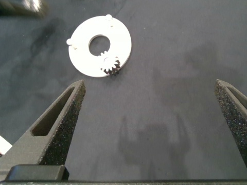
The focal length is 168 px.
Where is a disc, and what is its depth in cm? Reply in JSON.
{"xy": [121, 43], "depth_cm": 35.0}
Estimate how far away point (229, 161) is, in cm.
29.4
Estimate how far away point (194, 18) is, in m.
0.346
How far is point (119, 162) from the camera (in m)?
0.318
